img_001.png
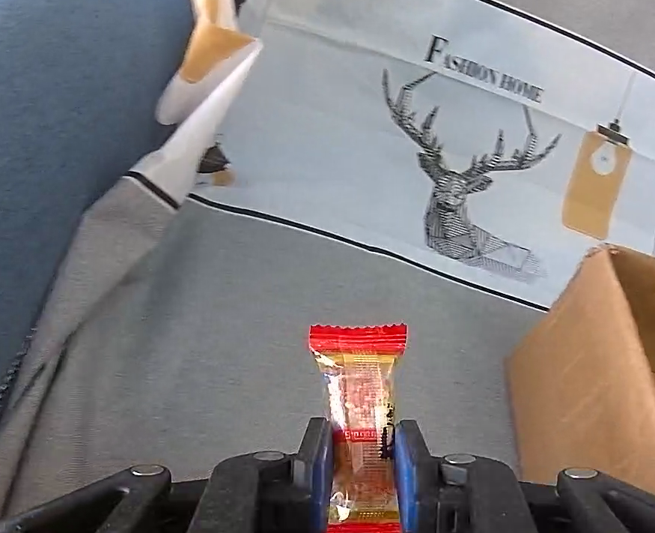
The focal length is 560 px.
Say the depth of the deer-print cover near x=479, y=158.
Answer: I'd say 546 mm.
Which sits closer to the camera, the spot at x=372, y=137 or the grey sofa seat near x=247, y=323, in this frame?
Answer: The grey sofa seat near x=247, y=323 sits closer.
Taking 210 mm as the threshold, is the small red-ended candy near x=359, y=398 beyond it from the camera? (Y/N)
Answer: N
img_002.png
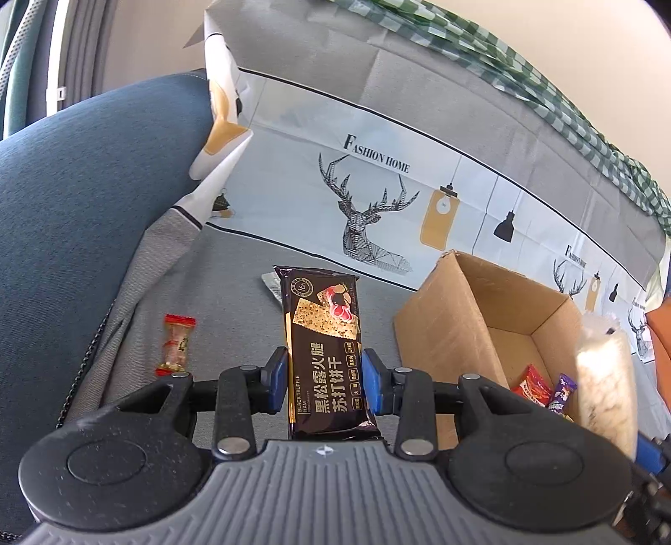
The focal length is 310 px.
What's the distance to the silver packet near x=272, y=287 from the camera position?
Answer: It's about 357 mm away.
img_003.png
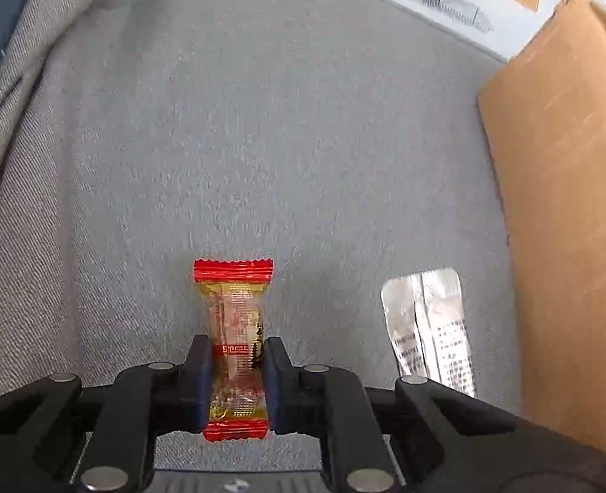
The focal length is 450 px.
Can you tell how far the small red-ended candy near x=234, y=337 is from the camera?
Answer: Roughly 150 mm.
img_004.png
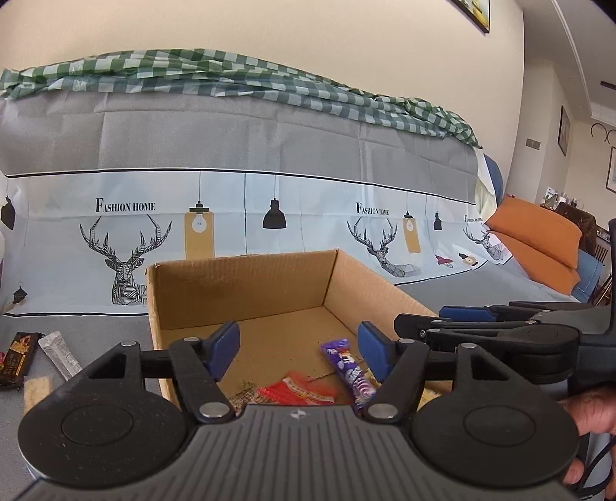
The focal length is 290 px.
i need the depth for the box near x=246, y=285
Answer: Somewhere near 380 mm.
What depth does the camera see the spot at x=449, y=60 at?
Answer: Estimated at 958 mm.
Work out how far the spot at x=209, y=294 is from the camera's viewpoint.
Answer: Close to 357 mm.
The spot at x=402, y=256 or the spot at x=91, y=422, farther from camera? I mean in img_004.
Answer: I'd go with the spot at x=402, y=256.
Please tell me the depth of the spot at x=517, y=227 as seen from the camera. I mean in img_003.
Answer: I'd estimate 279 mm.
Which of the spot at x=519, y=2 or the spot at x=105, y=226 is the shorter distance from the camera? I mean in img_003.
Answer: It's the spot at x=105, y=226.
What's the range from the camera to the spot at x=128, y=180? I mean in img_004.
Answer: Roughly 473 mm.
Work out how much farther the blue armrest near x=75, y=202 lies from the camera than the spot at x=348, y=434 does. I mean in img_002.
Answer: About 34 mm further away.
